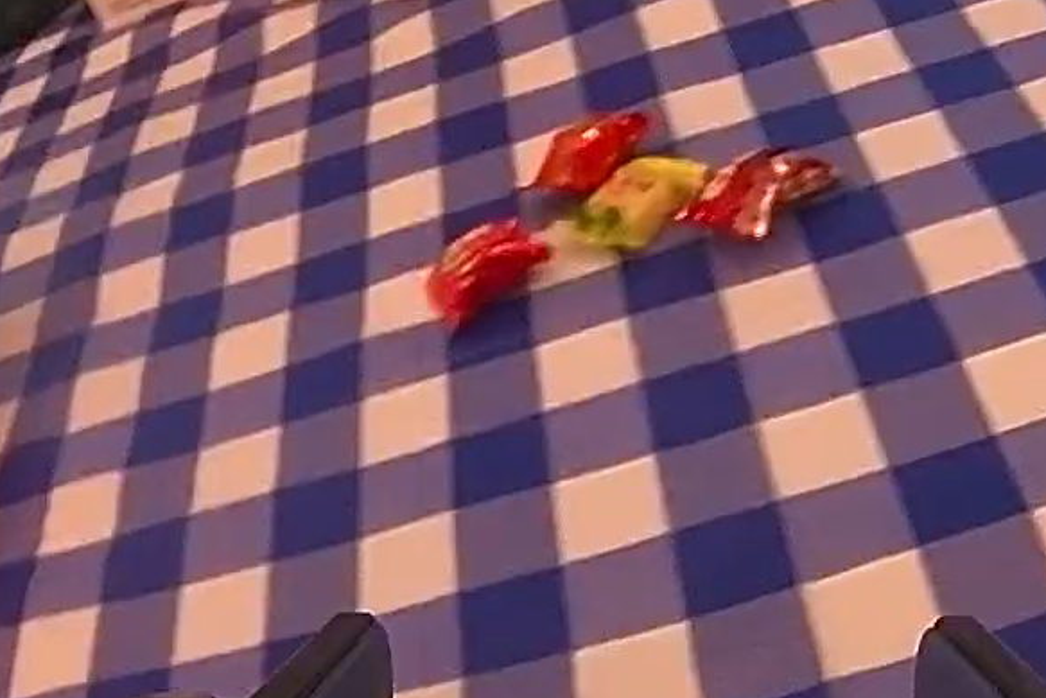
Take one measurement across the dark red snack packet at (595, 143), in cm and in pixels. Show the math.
True size ≈ 3.9 cm
Edges: (544, 191), (631, 111)
Size in the image = √((631 - 544)² + (191 - 111)²) = 118 px
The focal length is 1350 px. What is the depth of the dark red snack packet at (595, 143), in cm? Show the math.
Depth = focal length · true size / size in the image = 1350 · 3.9 / 118 = 44.6 cm
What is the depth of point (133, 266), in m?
0.481
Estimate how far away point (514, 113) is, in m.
0.486
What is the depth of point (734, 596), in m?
0.307
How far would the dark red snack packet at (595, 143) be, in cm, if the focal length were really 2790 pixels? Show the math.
Depth = focal length · true size / size in the image = 2790 · 3.9 / 118 = 92.2 cm
